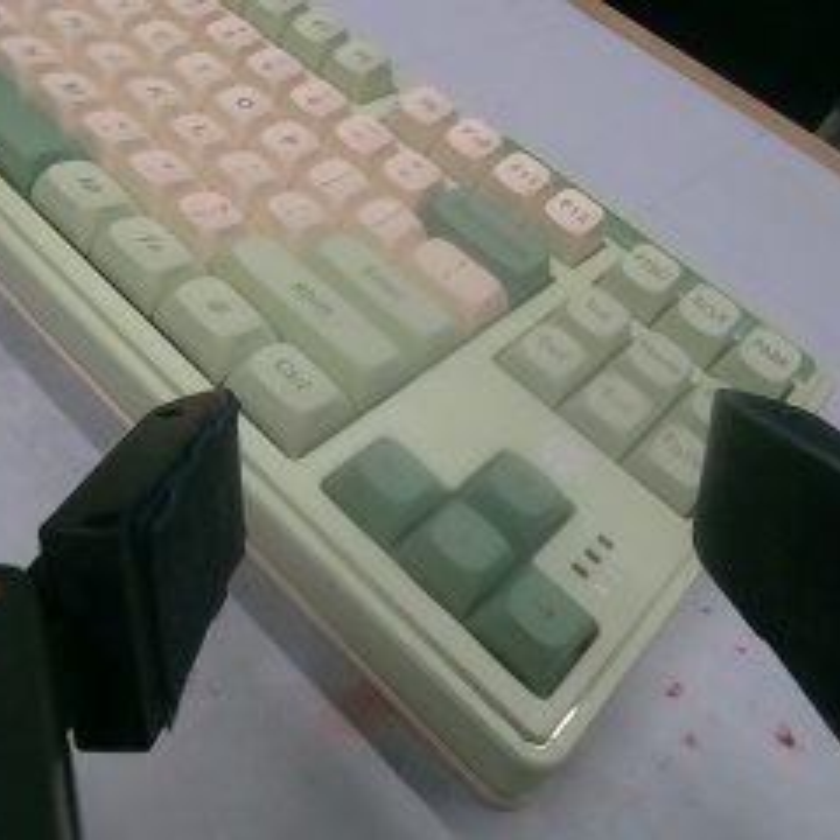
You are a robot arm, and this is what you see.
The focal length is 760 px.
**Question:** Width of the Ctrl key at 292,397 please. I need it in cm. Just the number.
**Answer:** 2.2

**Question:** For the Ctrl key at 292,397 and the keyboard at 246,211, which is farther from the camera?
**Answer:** keyboard

